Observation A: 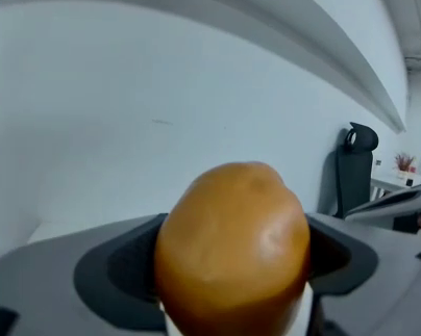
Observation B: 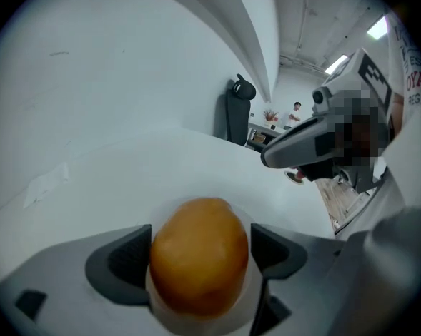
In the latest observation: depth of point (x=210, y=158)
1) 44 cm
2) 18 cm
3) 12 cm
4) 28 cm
4
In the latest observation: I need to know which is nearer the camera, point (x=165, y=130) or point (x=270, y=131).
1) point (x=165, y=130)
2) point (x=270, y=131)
1
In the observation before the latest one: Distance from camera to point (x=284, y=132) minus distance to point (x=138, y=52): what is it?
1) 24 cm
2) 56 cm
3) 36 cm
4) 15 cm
1
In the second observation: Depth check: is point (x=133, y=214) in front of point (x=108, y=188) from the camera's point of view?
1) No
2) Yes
2
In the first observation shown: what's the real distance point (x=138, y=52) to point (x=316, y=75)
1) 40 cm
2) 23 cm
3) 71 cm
3
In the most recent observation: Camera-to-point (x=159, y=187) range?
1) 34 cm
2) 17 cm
2
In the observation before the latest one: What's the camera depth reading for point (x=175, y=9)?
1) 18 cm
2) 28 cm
2
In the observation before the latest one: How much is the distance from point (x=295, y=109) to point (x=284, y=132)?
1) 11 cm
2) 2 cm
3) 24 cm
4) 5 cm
1
